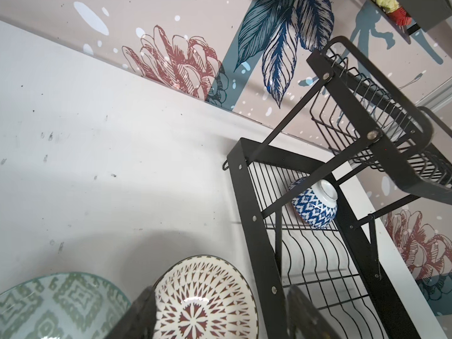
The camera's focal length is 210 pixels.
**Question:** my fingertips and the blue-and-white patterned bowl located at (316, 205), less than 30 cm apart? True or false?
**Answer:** False

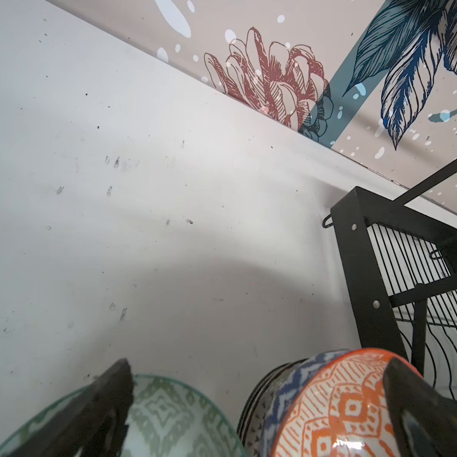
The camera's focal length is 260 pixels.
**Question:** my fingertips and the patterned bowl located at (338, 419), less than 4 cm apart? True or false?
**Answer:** False

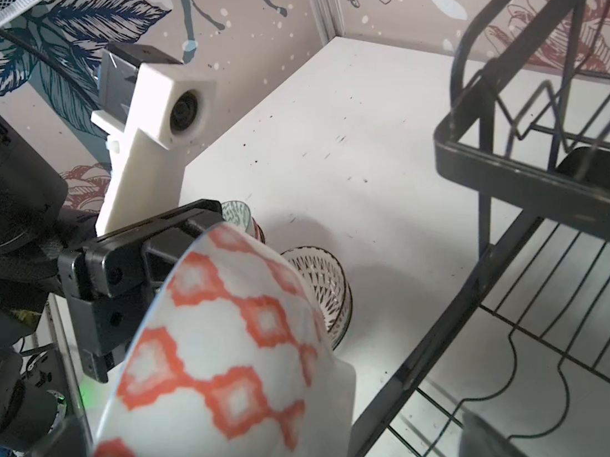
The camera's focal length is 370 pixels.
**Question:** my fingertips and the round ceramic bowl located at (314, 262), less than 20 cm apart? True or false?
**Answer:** False

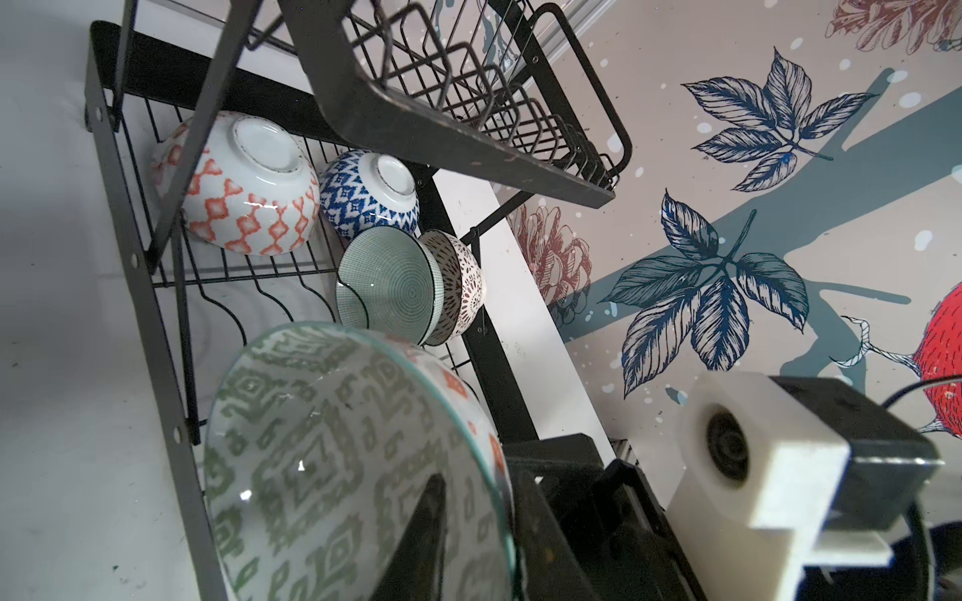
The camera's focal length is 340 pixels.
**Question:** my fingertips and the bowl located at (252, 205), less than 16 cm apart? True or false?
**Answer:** False

